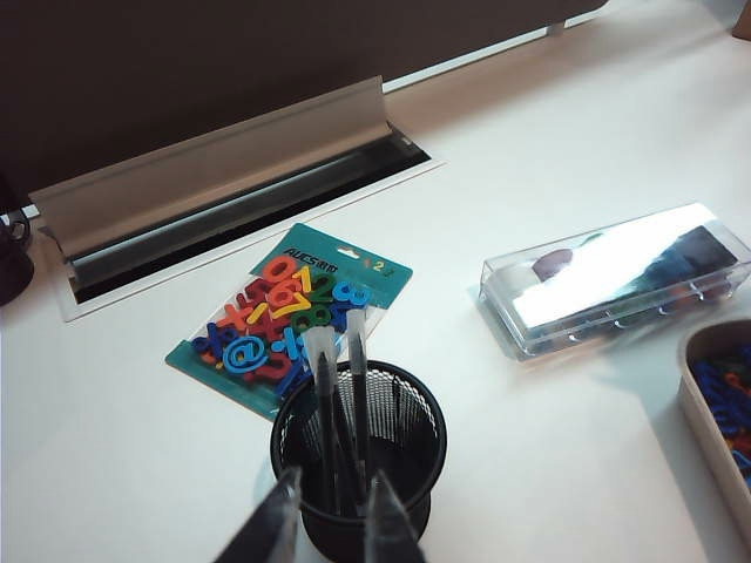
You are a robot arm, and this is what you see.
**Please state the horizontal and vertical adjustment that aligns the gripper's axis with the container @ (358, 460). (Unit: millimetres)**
left: 8, down: 158

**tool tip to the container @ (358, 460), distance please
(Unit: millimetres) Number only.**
220

